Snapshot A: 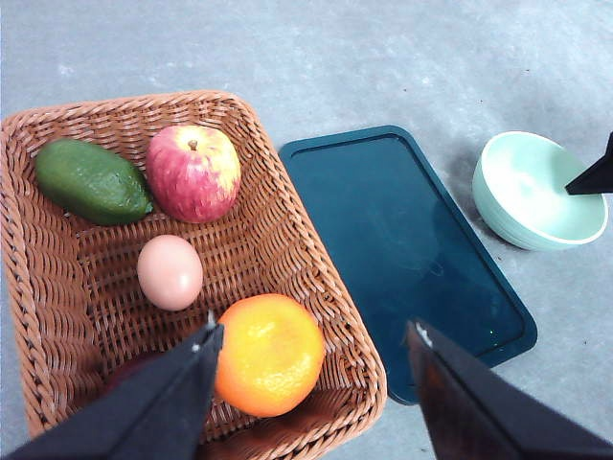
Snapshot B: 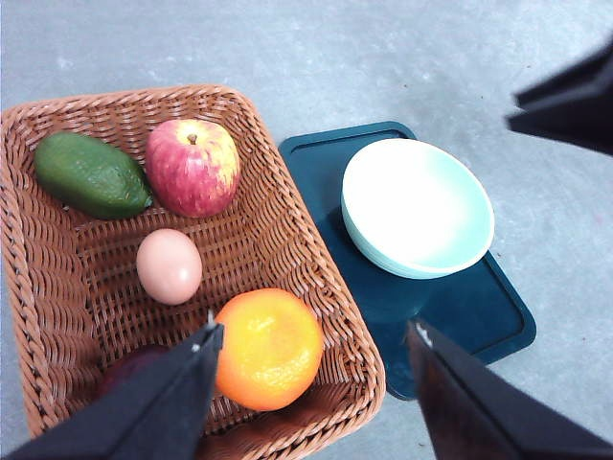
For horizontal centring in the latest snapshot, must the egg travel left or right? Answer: right
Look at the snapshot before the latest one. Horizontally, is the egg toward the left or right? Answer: left
